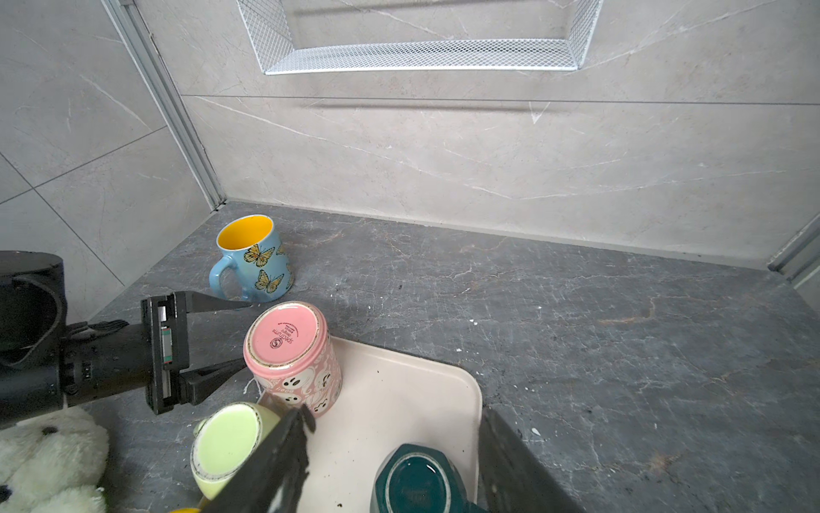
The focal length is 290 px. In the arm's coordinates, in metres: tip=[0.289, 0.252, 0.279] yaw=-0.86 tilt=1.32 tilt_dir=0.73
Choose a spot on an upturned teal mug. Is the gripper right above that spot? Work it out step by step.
Upturned teal mug: pixel (417, 484)
Where the gripper would land: below the image
Offset right in the image ≈ 0.011 m
Offset up in the image ≈ 0.019 m
Image right, in the arm's axes = (cos(yaw), sin(yaw)) = (cos(-0.86), sin(-0.86)) = (0.652, -0.758)
Image up, in the arm's axes = (-sin(yaw), cos(yaw)) = (0.758, 0.652)
Move = offset right * image right + offset up * image up = 0.011 * (0.652, -0.758) + 0.019 * (0.758, 0.652) = (0.022, 0.004) m
New position = tip + move = (0.289, 0.252) + (0.022, 0.004) = (0.311, 0.256) m
Distance to move = sqrt(0.022^2 + 0.004^2) = 0.022 m
Lined up (within 0.02 m)? 0.022 >= 0.02, so no
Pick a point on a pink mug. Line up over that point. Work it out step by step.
Pink mug: pixel (288, 338)
Where the gripper would land: below the image
Offset right in the image ≈ -0.116 m
Offset up in the image ≈ 0.140 m
Image right, in the arm's axes = (cos(yaw), sin(yaw)) = (cos(-0.86), sin(-0.86)) = (0.652, -0.758)
Image up, in the arm's axes = (-sin(yaw), cos(yaw)) = (0.758, 0.652)
Move = offset right * image right + offset up * image up = -0.116 * (0.652, -0.758) + 0.140 * (0.758, 0.652) = (0.030, 0.179) m
New position = tip + move = (0.289, 0.252) + (0.030, 0.179) = (0.319, 0.431) m
Distance to move = sqrt(0.030^2 + 0.179^2) = 0.181 m
Lined up before the move (within 0.02 m)? 0.181 >= 0.02, so no
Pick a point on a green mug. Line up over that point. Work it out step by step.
Green mug: pixel (226, 443)
Where the gripper would land: below the image
Offset right in the image ≈ -0.149 m
Offset up in the image ≈ 0.051 m
Image right, in the arm's axes = (cos(yaw), sin(yaw)) = (cos(-0.86), sin(-0.86)) = (0.652, -0.758)
Image up, in the arm's axes = (-sin(yaw), cos(yaw)) = (0.758, 0.652)
Move = offset right * image right + offset up * image up = -0.149 * (0.652, -0.758) + 0.051 * (0.758, 0.652) = (-0.058, 0.146) m
New position = tip + move = (0.289, 0.252) + (-0.058, 0.146) = (0.231, 0.398) m
Distance to move = sqrt((-0.058)^2 + 0.146^2) = 0.157 m
Lined up before the move (within 0.02 m)? 0.157 >= 0.02, so no
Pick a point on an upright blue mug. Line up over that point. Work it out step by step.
Upright blue mug: pixel (257, 261)
Where the gripper would land: below the image
Offset right in the image ≈ -0.210 m
Offset up in the image ≈ 0.286 m
Image right, in the arm's axes = (cos(yaw), sin(yaw)) = (cos(-0.86), sin(-0.86)) = (0.652, -0.758)
Image up, in the arm's axes = (-sin(yaw), cos(yaw)) = (0.758, 0.652)
Move = offset right * image right + offset up * image up = -0.210 * (0.652, -0.758) + 0.286 * (0.758, 0.652) = (0.080, 0.346) m
New position = tip + move = (0.289, 0.252) + (0.080, 0.346) = (0.369, 0.598) m
Distance to move = sqrt(0.080^2 + 0.346^2) = 0.355 m
Lined up before the move (within 0.02 m)? 0.355 >= 0.02, so no
